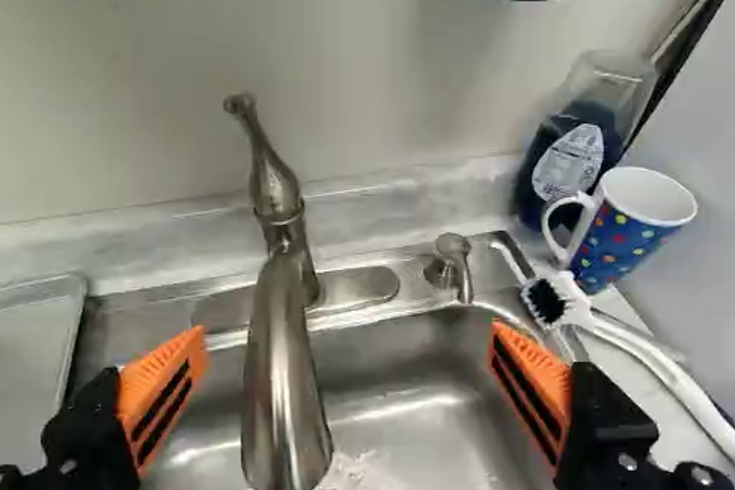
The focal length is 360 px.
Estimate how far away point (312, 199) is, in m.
0.449
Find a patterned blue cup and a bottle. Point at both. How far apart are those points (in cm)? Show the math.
Patterned blue cup: at (636, 208), depth ≈ 36.1 cm
Bottle: at (582, 136), depth ≈ 37.7 cm
Difference across the image ≈ 9.1 cm
Depth difference = 37.7 - 36.1 = 1.6 cm
Total distance = √(difference across the image² + depth difference²) = √(9.1² + 1.6²) = 9.2 cm
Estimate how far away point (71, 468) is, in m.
0.100
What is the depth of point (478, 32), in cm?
35.2
